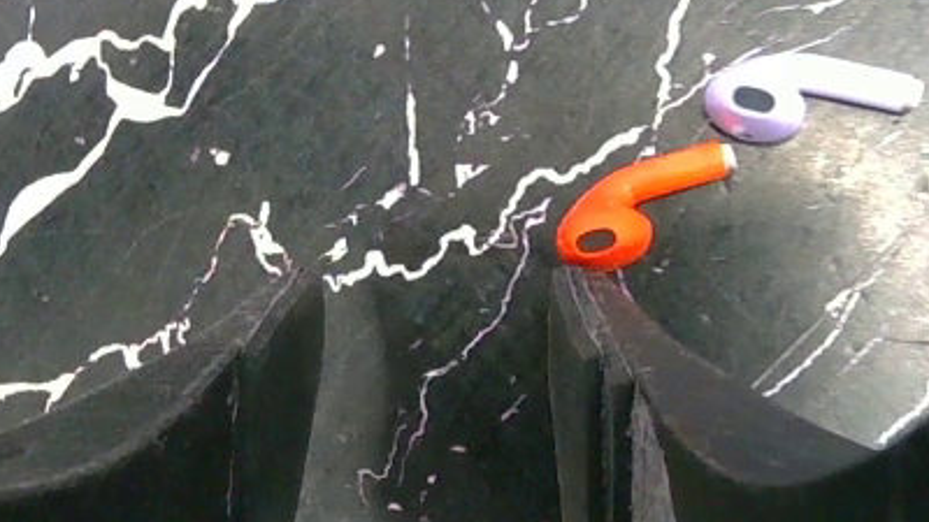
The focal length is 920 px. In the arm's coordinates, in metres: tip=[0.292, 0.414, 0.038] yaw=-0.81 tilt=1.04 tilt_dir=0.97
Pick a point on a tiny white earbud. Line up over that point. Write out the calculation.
Tiny white earbud: pixel (753, 100)
Spot straight below the gripper: (470, 283)
Offset right in the image ≈ 0.050 m
Offset up in the image ≈ 0.027 m
Image right, in the arm's axes = (cos(yaw), sin(yaw)) = (cos(-0.81), sin(-0.81)) = (0.689, -0.724)
Image up, in the arm's axes = (-sin(yaw), cos(yaw)) = (0.724, 0.689)
Move = offset right × image right + offset up × image up = 0.050 × (0.689, -0.724) + 0.027 × (0.724, 0.689) = (0.054, -0.018) m
Goal = tip + move = (0.292, 0.414) + (0.054, -0.018) = (0.346, 0.396) m
Distance to move = √(0.054² + (-0.018)²) = 0.057 m
Lined up to begin with (within 0.02 m)? 0.057 ≥ 0.02, so no
